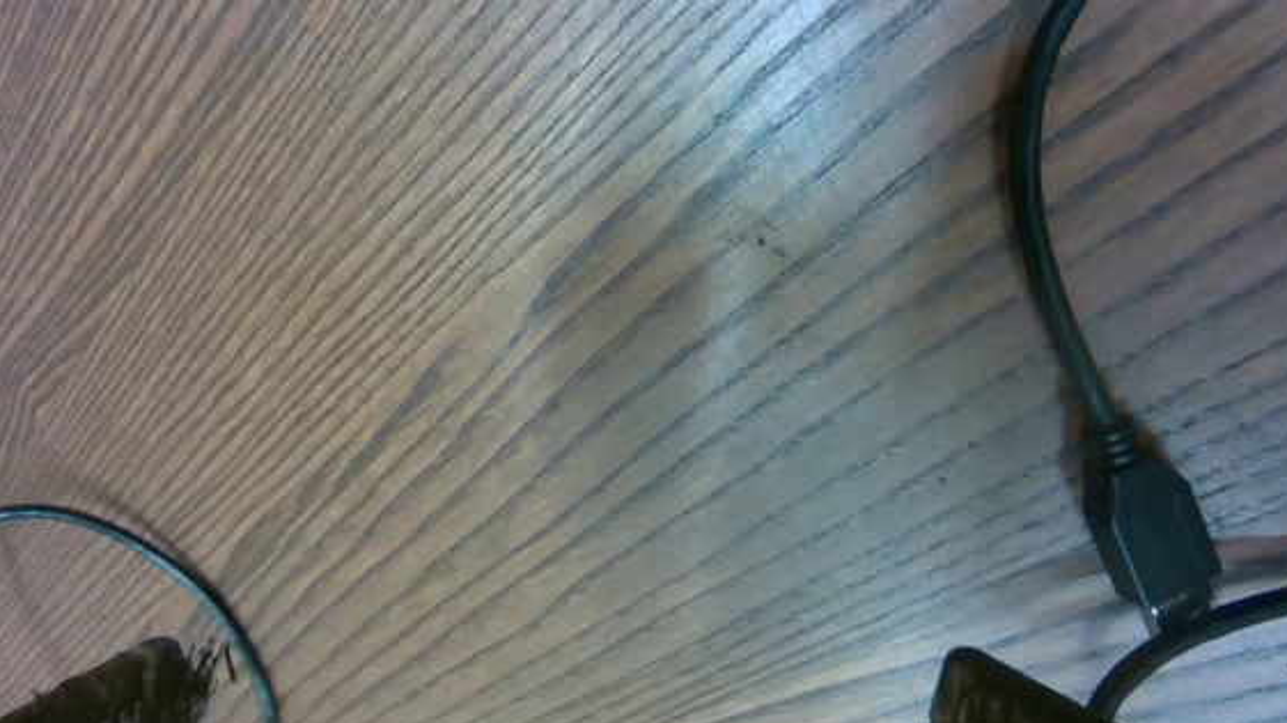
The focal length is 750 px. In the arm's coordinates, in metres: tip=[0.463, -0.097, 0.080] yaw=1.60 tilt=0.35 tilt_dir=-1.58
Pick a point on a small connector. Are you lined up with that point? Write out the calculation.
Small connector: pixel (1141, 506)
Where the gripper would land: (708, 422)
Offset right in the picture ≈ 0.081 m
Offset up in the picture ≈ 0.001 m
Picture right, in the arm's axes = (cos(yaw), sin(yaw)) = (cos(1.60), sin(1.60)) = (-0.029, 1.000)
Picture up, in the arm's axes = (-sin(yaw), cos(yaw)) = (-1.000, -0.029)
Move = offset right × picture right + offset up × picture up = 0.081 × (-0.029, 1.000) + 0.001 × (-1.000, -0.029) = (-0.003, 0.081) m
Target = tip + move = (0.463, -0.097) + (-0.003, 0.081) = (0.460, -0.016) m
Distance to move = √((-0.003)² + 0.081²) = 0.081 m
Lined up (within 0.02 m)? 0.081 ≥ 0.02, so no
